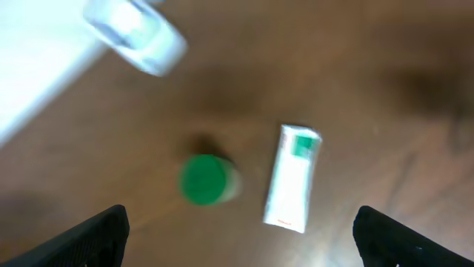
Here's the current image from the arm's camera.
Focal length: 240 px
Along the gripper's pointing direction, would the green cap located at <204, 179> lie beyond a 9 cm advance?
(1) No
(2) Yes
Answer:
(2) Yes
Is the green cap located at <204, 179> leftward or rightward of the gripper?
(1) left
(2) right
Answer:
(1) left
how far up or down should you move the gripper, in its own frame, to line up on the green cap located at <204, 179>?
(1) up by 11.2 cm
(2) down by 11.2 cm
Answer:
(2) down by 11.2 cm
